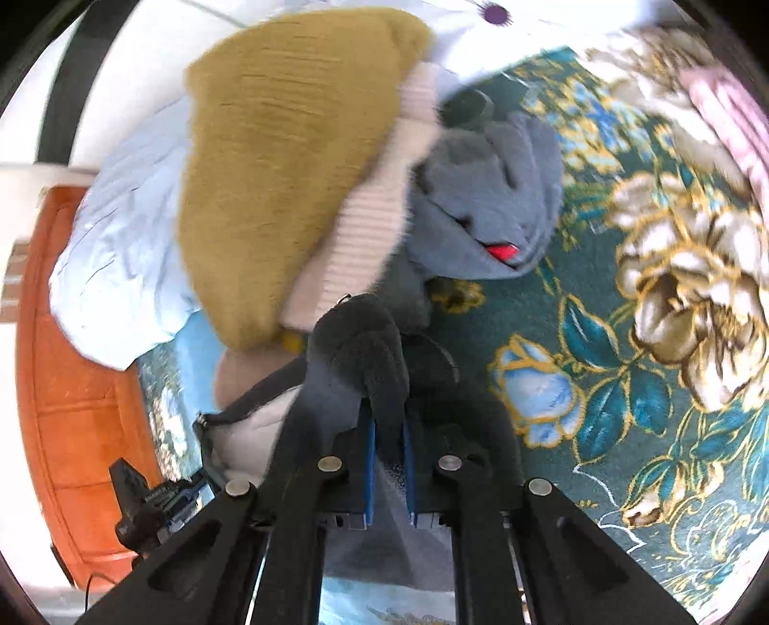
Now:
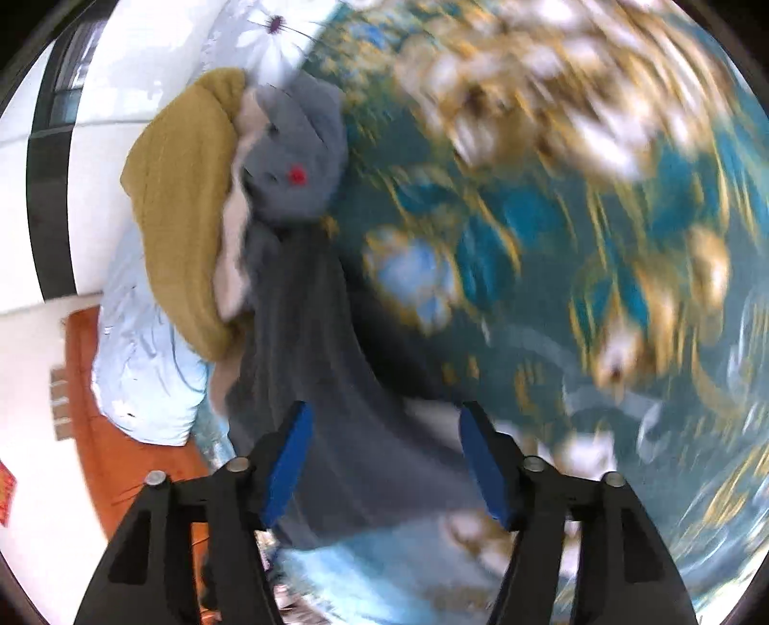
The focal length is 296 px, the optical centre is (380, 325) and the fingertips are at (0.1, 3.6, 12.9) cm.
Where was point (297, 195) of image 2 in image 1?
[486, 265]
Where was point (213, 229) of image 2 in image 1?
[322, 214]
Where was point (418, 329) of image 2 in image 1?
[524, 438]
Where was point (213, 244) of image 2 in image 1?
[314, 235]
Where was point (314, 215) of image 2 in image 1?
[466, 277]
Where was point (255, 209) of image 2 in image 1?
[412, 237]
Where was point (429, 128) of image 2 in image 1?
[624, 280]
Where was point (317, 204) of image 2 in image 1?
[488, 276]
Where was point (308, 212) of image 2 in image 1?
[469, 276]
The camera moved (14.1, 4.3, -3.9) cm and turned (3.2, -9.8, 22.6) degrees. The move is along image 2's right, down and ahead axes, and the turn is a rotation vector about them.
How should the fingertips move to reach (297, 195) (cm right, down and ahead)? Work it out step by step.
Same point in image 1: (486, 265)
Lens distortion: significant, but it mostly cancels in the depth
Without the rotation = (486, 265) rotated by (-3.2, 9.8, -22.6) degrees = (513, 230)
Disparity in x = 513 - 297 = 216 px
Pixels from centre = 513 - 380 = 133 px
Depth = (focal length * move right - pixels from centre * move ahead) / disparity = (296 * 14.1 - 133 * (-3.9)) / 216 = (4173.6 - (-518.7)) / 216 = 4692.3 / 216 = 21.7 cm
Right of the camera: about -6.8 cm
Down from the camera: about -10.6 cm
From the fingertips = (right, down, depth) - fingertips = (-6.8, -10.6, 21.7) - (0.1, 3.6, 12.9) = (-6.9, -14.2, 8.8) cm
Is that point where the fingertips would close? no
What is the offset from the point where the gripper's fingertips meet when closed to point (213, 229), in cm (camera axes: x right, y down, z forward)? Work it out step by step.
Same point in image 1: (322, 214)
Lens distortion: too large to triangulate
Depth: about 25.9 cm
Right of the camera: about -17.4 cm
Down from the camera: about -9.9 cm
From the fingertips = (right, down, depth) - fingertips = (-17.4, -9.9, 25.9) - (0.1, 3.6, 12.9) = (-17.5, -13.5, 13.0) cm
Is that point where the fingertips would close? no
